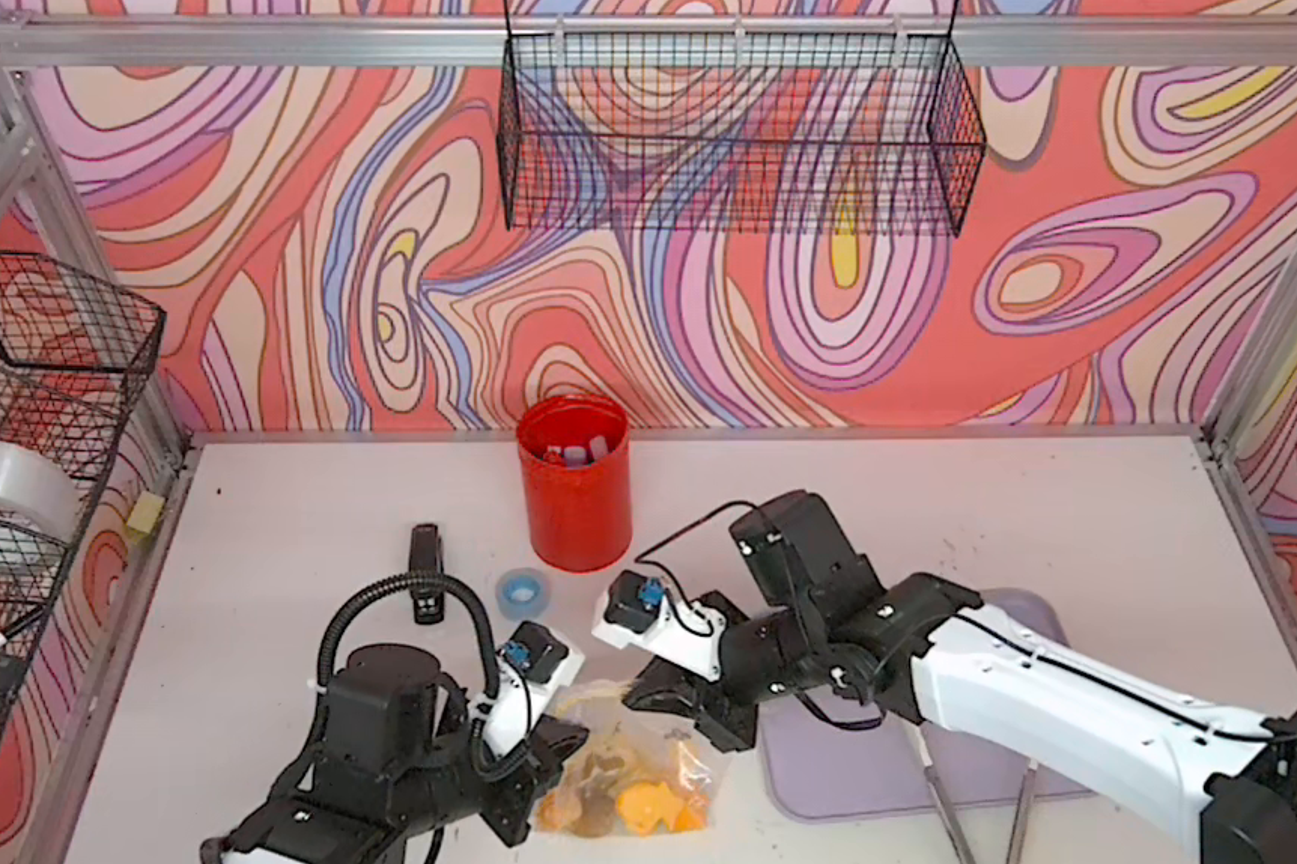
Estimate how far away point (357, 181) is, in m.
1.03
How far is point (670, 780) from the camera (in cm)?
92.0
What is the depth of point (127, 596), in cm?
114.7
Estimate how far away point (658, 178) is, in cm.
104.0
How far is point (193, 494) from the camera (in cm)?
118.1
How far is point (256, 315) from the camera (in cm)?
113.6
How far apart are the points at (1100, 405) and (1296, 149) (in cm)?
33.2
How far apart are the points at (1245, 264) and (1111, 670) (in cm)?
73.5
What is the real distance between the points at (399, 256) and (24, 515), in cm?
47.8
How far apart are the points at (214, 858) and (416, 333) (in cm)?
70.6
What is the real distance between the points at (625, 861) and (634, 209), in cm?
60.4
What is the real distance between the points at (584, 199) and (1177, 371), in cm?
68.1
